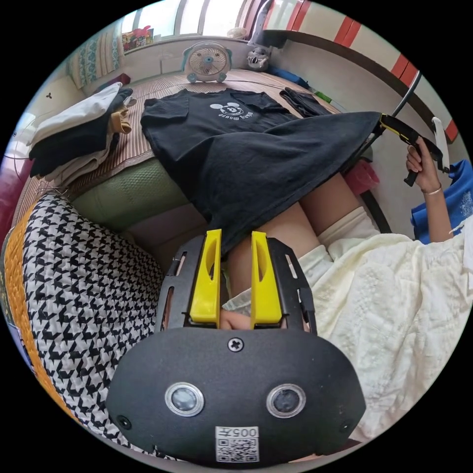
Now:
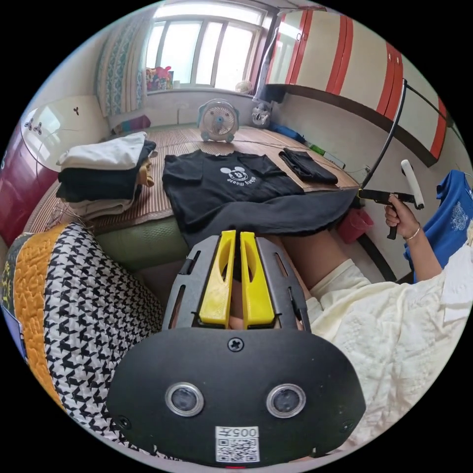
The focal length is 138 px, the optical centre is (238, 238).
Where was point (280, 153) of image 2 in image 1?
[281, 93]
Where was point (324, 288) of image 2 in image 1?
[334, 235]
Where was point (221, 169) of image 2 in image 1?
[211, 105]
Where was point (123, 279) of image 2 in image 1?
[106, 240]
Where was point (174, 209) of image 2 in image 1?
[154, 150]
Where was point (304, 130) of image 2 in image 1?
[308, 76]
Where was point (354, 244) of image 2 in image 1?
[359, 198]
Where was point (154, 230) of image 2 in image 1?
[133, 178]
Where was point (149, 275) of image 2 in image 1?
[139, 232]
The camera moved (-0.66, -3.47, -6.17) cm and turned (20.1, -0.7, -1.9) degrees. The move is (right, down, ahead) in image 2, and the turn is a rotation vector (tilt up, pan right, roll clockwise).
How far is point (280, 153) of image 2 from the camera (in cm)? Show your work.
Match in image 1: (281, 93)
Lens distortion: too large to triangulate
Estimated depth ≈ 84.9 cm
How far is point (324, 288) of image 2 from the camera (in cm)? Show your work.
Match in image 1: (334, 235)
Lens distortion: too large to triangulate
Estimated depth ≈ 31.6 cm
